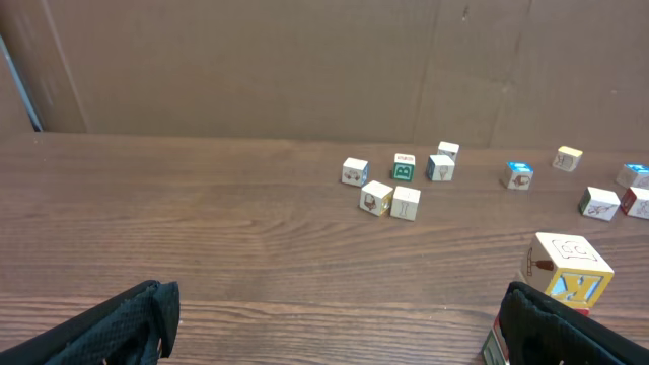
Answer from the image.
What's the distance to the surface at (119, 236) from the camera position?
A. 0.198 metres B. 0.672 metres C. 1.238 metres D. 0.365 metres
D. 0.365 metres
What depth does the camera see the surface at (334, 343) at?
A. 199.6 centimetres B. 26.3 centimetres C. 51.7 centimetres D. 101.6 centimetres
B. 26.3 centimetres
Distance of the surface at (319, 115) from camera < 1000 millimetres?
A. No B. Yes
B. Yes
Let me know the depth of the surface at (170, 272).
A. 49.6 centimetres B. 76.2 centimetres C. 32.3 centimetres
C. 32.3 centimetres
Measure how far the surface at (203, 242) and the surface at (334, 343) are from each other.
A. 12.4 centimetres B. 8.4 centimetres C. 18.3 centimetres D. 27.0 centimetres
C. 18.3 centimetres
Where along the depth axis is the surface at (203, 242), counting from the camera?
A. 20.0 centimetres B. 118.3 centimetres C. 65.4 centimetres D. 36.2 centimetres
D. 36.2 centimetres
